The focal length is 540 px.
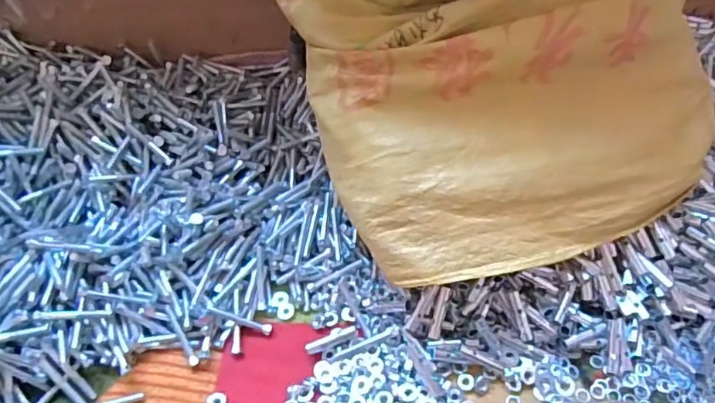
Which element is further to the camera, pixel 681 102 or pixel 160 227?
pixel 160 227

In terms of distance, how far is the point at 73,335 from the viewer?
1.559 feet

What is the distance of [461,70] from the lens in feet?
1.424

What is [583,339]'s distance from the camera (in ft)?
1.463

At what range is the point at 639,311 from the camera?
0.442 meters

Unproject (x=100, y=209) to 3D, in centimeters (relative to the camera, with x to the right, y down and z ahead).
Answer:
(-24.2, 0.7, 55.2)

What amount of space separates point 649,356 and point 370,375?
0.778ft

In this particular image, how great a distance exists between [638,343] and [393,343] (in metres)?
0.209

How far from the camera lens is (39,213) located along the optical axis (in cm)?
53.9

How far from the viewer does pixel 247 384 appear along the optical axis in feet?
1.538

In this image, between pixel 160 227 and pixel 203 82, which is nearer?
pixel 160 227

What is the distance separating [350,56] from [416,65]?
0.054 metres

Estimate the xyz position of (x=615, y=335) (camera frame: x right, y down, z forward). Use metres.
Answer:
(0.222, 0.114, 0.446)

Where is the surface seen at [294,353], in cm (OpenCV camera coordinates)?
(-5.1, 13.0, 47.8)

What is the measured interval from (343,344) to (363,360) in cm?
2.3

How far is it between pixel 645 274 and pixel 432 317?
0.609 ft

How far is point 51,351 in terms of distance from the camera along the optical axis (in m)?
0.473

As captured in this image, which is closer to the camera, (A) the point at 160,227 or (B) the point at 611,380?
(B) the point at 611,380

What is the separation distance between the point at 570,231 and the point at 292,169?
0.281 metres

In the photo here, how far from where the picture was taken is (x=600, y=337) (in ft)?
1.488

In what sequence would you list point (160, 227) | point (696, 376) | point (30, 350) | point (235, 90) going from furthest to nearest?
point (235, 90) → point (160, 227) → point (30, 350) → point (696, 376)

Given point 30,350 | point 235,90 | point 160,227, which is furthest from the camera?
point 235,90

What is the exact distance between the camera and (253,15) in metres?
0.630
